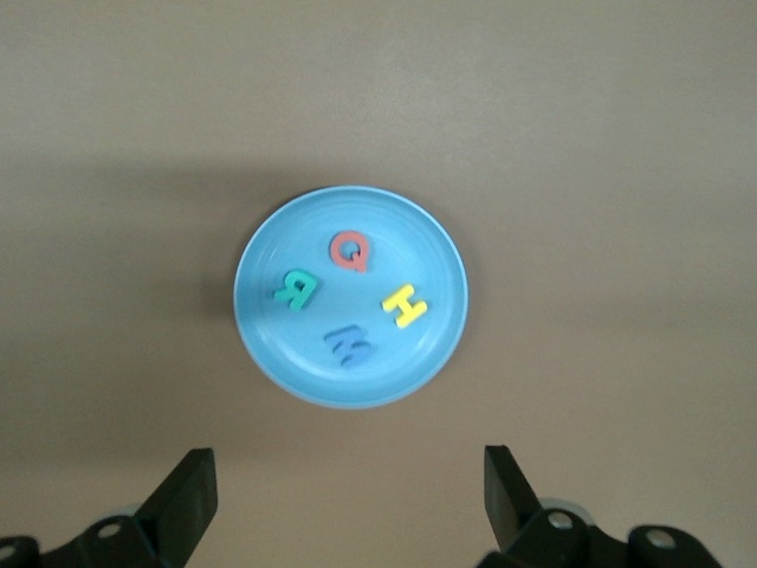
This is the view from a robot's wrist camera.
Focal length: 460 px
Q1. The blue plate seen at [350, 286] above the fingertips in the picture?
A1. Yes.

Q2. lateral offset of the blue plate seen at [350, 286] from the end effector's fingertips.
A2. In the left-right direction, the blue plate seen at [350, 286] is displaced from the claw by 0.014 meters to the left.

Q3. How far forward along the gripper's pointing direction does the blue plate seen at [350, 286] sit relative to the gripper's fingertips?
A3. The fingertips would draw level with the blue plate seen at [350, 286] after a forward move of 0.247 meters.

